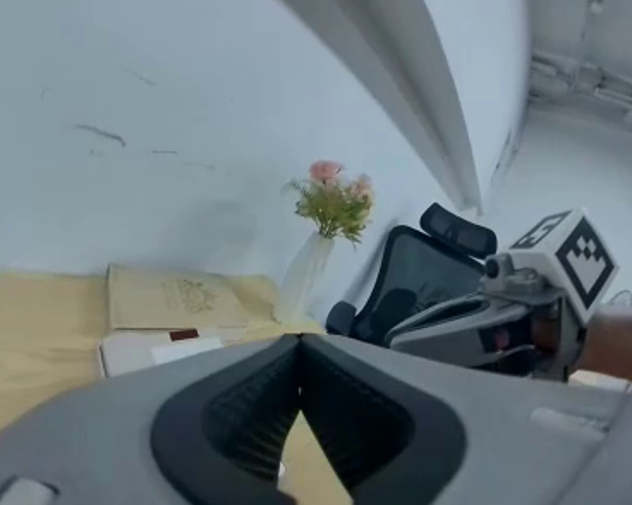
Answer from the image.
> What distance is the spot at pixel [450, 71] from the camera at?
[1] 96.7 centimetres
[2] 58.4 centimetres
[2] 58.4 centimetres
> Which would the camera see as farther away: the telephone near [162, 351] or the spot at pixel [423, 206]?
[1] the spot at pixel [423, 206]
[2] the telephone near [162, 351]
[1] the spot at pixel [423, 206]
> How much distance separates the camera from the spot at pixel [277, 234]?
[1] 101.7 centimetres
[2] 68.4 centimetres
[2] 68.4 centimetres
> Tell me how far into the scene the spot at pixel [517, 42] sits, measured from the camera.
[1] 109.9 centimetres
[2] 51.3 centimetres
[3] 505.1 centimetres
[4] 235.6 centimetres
[1] 109.9 centimetres
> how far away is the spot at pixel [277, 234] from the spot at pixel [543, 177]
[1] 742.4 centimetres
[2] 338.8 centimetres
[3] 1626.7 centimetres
[2] 338.8 centimetres
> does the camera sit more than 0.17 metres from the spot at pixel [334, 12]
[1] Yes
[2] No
[1] Yes
